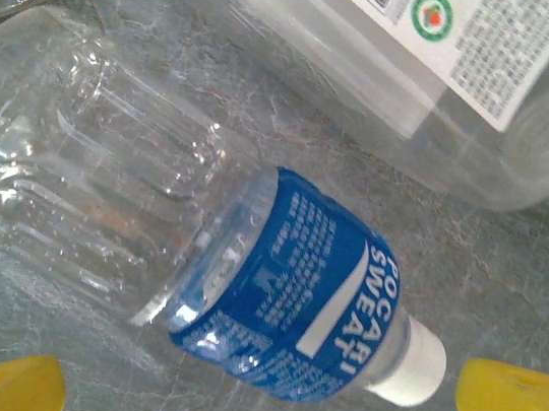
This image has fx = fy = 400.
Looking at this photo's reflection in a mirror, which side of the picture is the blue-labelled bottle at (71, 163) on, left or right?
Answer:
right
From the camera's view, if the gripper moved a little leftward, would the space between it and the blue-labelled bottle at (71, 163) get smaller or larger?
Answer:
smaller
